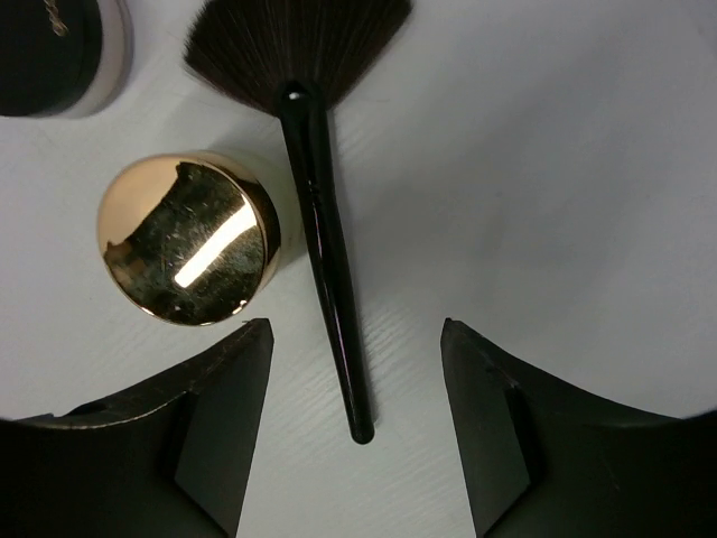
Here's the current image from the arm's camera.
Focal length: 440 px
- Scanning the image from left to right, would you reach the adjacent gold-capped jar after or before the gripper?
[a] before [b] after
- a
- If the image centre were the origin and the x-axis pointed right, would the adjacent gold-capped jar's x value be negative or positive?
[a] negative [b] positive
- a
